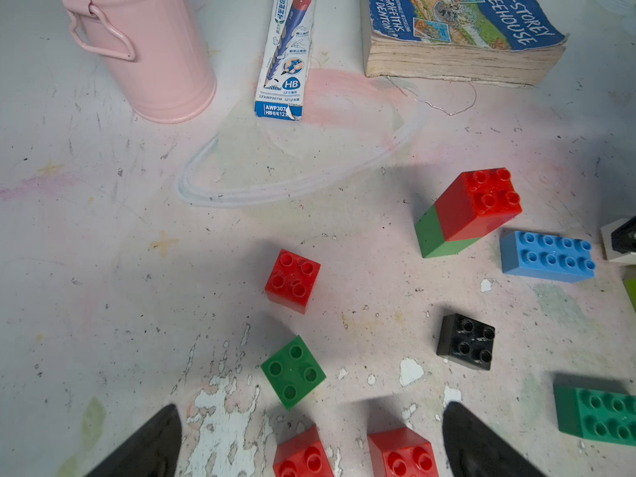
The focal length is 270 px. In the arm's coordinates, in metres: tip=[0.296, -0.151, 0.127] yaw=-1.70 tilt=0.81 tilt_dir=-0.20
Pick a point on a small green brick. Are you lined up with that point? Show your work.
Small green brick: at (292, 372)
Where the gripper would land if it went straight down: (302, 383)
Gap right in the picture ~ -0.006 m
Gap up in the picture ~ 0.007 m
Picture right, in the arm's axes = (cos(yaw), sin(yaw)) = (cos(-1.70), sin(-1.70)) = (-0.129, -0.992)
Picture up, in the arm's axes = (-sin(yaw), cos(yaw)) = (0.992, -0.129)
Move = gap right * picture right + gap up * picture up = -0.006 * (-0.129, -0.992) + 0.007 * (0.992, -0.129) = (0.008, 0.005) m
Goal = tip + move = (0.296, -0.151) + (0.008, 0.005) = (0.304, -0.146) m
Length of the move = sqrt(0.008**2 + 0.005**2) = 0.009 m
Lined up (within 0.02 m)? 0.009 < 0.02, so yes
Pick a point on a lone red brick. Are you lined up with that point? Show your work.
Lone red brick: at (292, 280)
Where the gripper would land if it went straight down: (302, 383)
Gap right in the picture ~ -0.008 m
Gap up in the picture ~ 0.062 m
Picture right, in the arm's axes = (cos(yaw), sin(yaw)) = (cos(-1.70), sin(-1.70)) = (-0.129, -0.992)
Picture up, in the arm's axes = (-sin(yaw), cos(yaw)) = (0.992, -0.129)
Move = gap right * picture right + gap up * picture up = -0.008 * (-0.129, -0.992) + 0.062 * (0.992, -0.129) = (0.063, 0.000) m
Goal = tip + move = (0.296, -0.151) + (0.063, 0.000) = (0.359, -0.151) m
Length of the move = sqrt(0.063**2 + 0.000**2) = 0.063 m
Lined up (within 0.02 m)? 0.063 >= 0.02, so no
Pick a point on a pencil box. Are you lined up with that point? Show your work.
Pencil box: at (285, 62)
Where the gripper would land if it went straight down: (302, 383)
Gap right in the picture ~ -0.021 m
Gap up in the picture ~ 0.293 m
Picture right, in the arm's axes = (cos(yaw), sin(yaw)) = (cos(-1.70), sin(-1.70)) = (-0.129, -0.992)
Picture up, in the arm's axes = (-sin(yaw), cos(yaw)) = (0.992, -0.129)
Move = gap right * picture right + gap up * picture up = -0.021 * (-0.129, -0.992) + 0.293 * (0.992, -0.129) = (0.293, -0.017) m
Goal = tip + move = (0.296, -0.151) + (0.293, -0.017) = (0.589, -0.168) m
Length of the move = sqrt(0.293**2 + (-0.017)**2) = 0.293 m
Lined up (within 0.02 m)? 0.293 >= 0.02, so no
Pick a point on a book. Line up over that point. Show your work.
Book: at (463, 41)
Where the gripper would land if it went straight down: (302, 383)
Gap right in the picture ~ 0.160 m
Gap up in the picture ~ 0.298 m
Picture right, in the arm's axes = (cos(yaw), sin(yaw)) = (cos(-1.70), sin(-1.70)) = (-0.129, -0.992)
Picture up, in the arm's axes = (-sin(yaw), cos(yaw)) = (0.992, -0.129)
Move = gap right * picture right + gap up * picture up = 0.160 * (-0.129, -0.992) + 0.298 * (0.992, -0.129) = (0.275, -0.197) m
Goal = tip + move = (0.296, -0.151) + (0.275, -0.197) = (0.571, -0.348) m
Length of the move = sqrt(0.275**2 + (-0.197)**2) = 0.338 m
Lined up before the move (within 0.02 m)? 0.338 >= 0.02, so no
